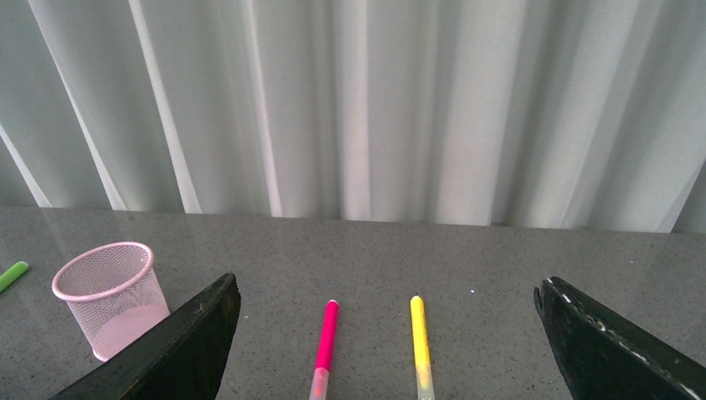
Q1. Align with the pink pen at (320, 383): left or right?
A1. left

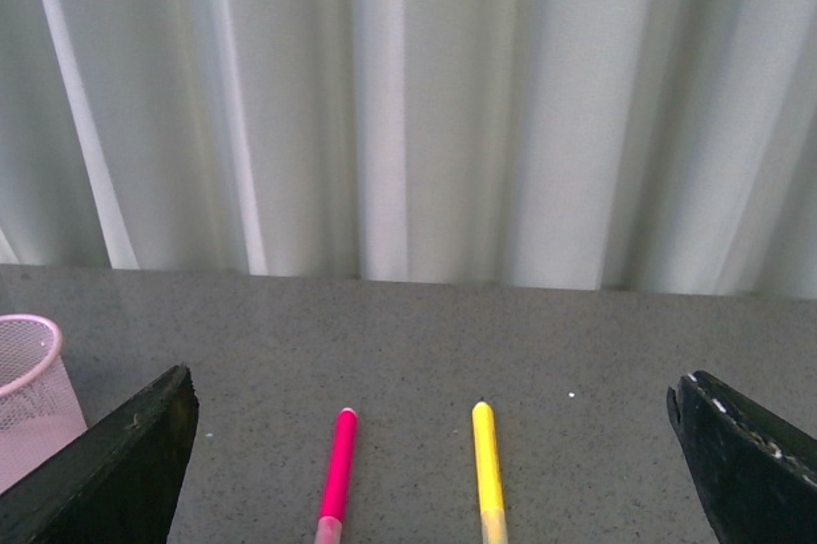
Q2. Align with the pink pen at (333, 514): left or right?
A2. left

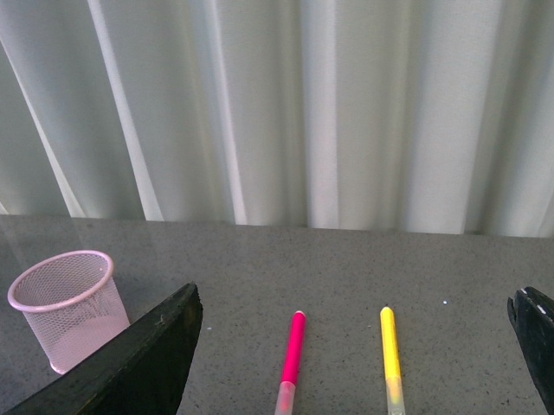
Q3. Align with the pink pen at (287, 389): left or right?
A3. left

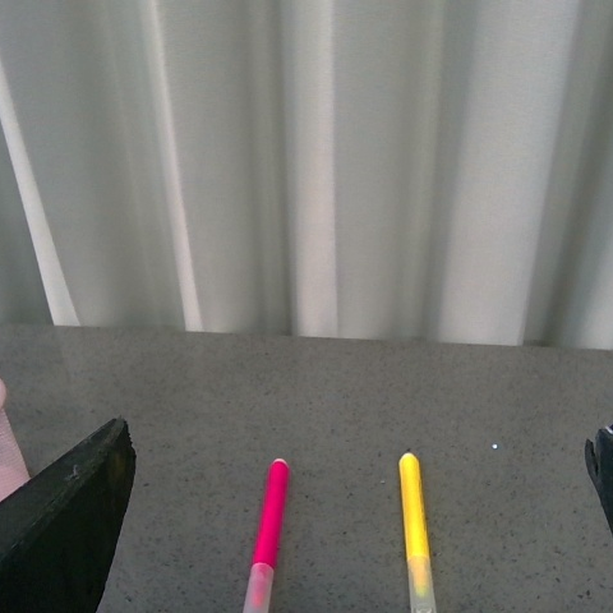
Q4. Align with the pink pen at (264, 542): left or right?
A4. left

